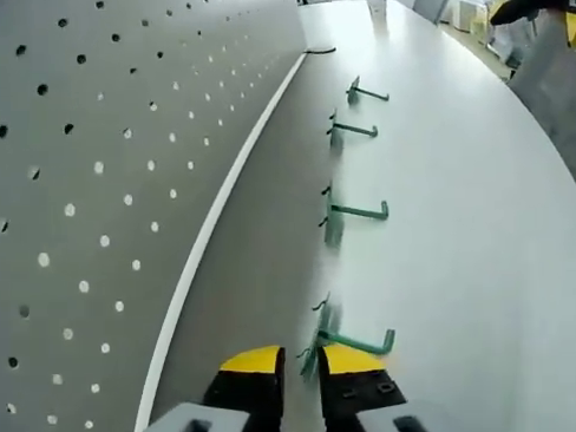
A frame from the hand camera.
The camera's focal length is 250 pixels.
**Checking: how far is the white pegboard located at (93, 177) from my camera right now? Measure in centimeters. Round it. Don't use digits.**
Nine centimetres.

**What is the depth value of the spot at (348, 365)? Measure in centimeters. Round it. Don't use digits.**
Eight centimetres.

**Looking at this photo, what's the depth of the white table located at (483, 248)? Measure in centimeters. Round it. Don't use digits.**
Twelve centimetres.

